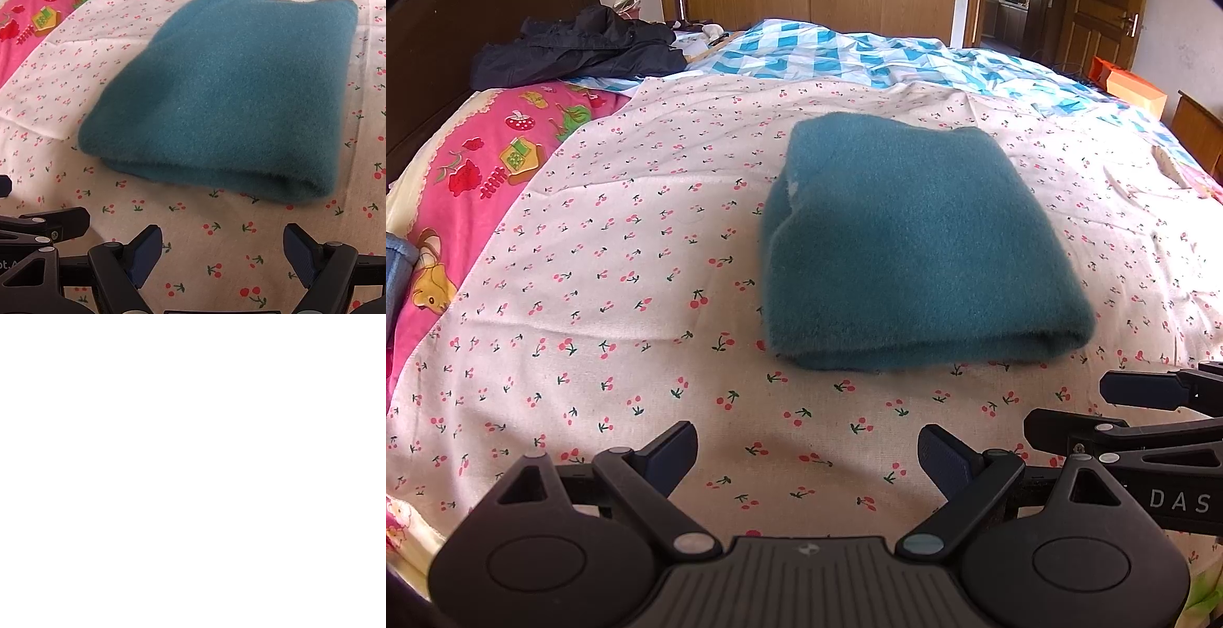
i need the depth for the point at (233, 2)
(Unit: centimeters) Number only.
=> 32.1
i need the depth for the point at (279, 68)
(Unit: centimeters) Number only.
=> 22.6
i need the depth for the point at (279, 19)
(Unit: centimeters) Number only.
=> 27.8
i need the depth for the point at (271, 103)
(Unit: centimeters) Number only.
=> 20.5
